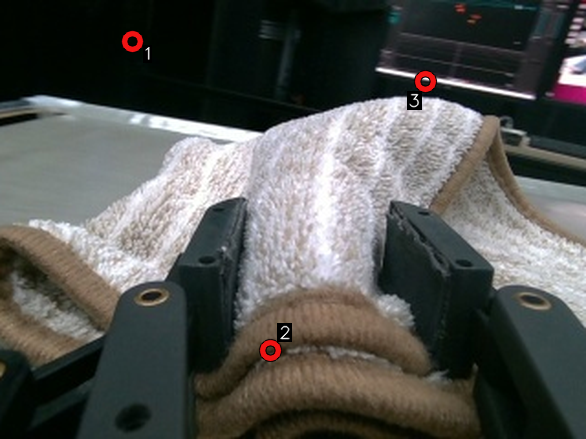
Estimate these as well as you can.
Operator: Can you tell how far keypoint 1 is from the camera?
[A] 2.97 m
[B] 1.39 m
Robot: [B]
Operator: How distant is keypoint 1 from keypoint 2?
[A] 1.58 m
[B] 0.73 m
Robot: [A]
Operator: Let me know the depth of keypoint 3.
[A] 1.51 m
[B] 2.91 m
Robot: [A]
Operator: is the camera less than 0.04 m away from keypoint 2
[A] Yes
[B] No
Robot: [B]
